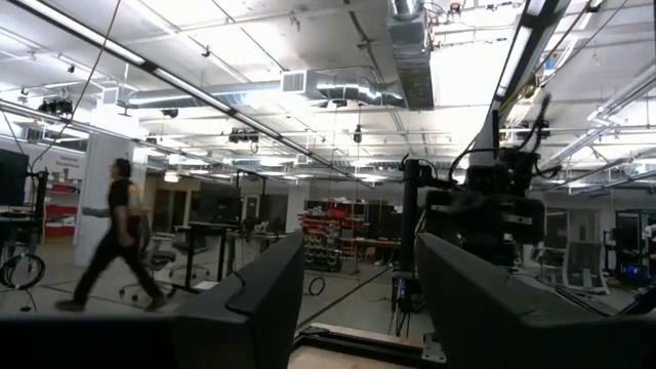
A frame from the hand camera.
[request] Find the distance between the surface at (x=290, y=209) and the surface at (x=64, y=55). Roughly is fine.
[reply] Around 3.1 m, point to point.
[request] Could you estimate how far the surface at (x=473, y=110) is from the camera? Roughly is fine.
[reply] 4.0 m, roughly.
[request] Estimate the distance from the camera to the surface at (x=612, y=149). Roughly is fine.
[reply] Close to 4.3 m.
